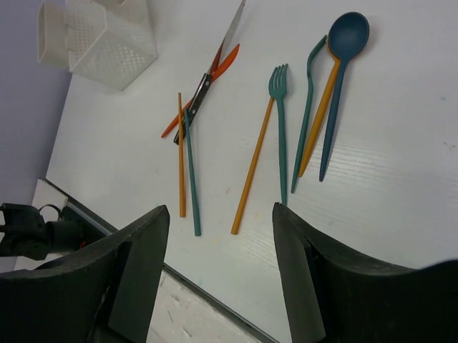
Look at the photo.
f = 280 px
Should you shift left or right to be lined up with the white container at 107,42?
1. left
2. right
1.

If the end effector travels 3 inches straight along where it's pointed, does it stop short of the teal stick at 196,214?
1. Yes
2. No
1.

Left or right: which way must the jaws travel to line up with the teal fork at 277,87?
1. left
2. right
2.

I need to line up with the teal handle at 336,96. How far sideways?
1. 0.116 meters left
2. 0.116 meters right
2.

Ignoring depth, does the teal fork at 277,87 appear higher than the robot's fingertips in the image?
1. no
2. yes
2.

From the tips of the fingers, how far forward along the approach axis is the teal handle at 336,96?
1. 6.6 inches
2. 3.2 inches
1.

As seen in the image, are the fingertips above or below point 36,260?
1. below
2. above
2.

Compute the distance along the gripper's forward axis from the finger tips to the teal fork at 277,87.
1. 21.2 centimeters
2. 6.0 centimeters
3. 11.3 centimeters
1.

